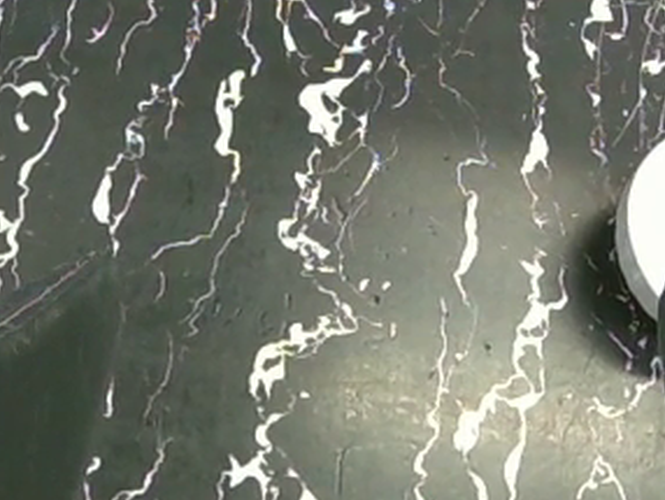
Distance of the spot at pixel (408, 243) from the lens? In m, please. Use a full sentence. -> The estimated depth of the spot at pixel (408, 243) from the camera is 0.496 m.
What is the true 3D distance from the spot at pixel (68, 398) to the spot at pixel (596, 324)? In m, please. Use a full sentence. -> The spot at pixel (596, 324) lies at a distance from the spot at pixel (68, 398) of about 0.402 m.
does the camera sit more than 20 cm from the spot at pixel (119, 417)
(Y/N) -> Y.
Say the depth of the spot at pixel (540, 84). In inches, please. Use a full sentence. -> The spot at pixel (540, 84) lies at roughly 20.8 in from the camera.
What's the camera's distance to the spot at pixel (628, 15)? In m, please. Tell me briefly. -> The spot at pixel (628, 15) sits 0.545 m from the camera.
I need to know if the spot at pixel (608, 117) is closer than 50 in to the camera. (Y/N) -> Y.
